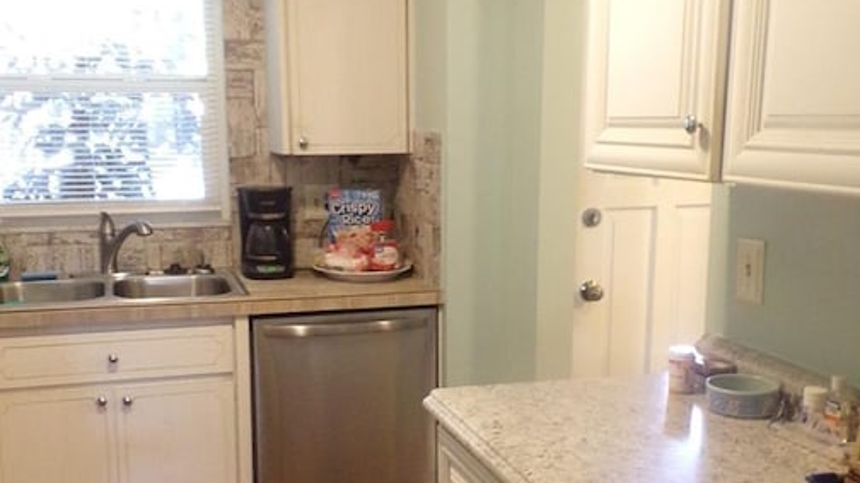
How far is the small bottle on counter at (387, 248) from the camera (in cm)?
326.5
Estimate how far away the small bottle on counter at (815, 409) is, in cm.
161.0
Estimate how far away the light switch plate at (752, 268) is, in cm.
185.3
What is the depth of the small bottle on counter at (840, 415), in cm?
156.4
